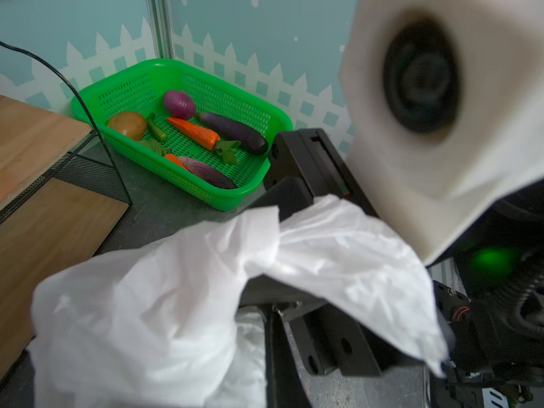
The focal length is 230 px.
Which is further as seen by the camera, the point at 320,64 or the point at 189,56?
the point at 189,56

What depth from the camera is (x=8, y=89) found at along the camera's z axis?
33.3 cm

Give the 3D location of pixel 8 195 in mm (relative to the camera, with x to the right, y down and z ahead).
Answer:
(-250, -8, 205)

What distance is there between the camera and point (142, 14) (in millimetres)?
484

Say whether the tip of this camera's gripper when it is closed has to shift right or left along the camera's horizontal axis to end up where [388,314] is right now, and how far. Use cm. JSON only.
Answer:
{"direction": "right", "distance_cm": 3.2}

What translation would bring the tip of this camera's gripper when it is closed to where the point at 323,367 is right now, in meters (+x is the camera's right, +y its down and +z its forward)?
(0.027, 0.020, 0.009)

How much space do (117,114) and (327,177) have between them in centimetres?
50.7

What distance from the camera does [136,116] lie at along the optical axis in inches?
18.04

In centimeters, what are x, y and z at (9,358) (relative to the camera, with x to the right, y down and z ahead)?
(-30.6, 16.8, 25.8)

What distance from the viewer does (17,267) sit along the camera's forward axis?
304mm

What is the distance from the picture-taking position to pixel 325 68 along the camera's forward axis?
466mm

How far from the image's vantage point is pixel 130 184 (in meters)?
0.43

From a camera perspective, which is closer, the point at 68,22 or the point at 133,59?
the point at 68,22

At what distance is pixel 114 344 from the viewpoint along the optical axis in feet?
0.16

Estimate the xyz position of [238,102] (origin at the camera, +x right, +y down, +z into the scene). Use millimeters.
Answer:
(-76, -218, 511)

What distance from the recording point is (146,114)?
1.726 ft

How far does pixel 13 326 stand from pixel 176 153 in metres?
0.34

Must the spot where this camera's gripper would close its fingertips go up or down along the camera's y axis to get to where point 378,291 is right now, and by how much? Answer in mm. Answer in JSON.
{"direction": "up", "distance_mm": 29}

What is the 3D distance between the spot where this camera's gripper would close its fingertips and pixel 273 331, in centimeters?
2.3

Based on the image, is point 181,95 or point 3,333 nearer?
point 3,333

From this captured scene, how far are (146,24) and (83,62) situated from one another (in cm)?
17.6

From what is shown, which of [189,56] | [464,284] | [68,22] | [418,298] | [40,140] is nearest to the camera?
[418,298]

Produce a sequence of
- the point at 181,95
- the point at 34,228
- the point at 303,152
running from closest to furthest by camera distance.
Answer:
the point at 303,152 → the point at 34,228 → the point at 181,95

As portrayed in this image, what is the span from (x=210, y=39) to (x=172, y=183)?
33.2cm

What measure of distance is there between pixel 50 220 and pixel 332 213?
0.46m

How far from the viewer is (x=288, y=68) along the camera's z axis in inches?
19.48

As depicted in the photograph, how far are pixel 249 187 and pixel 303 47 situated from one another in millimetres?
305
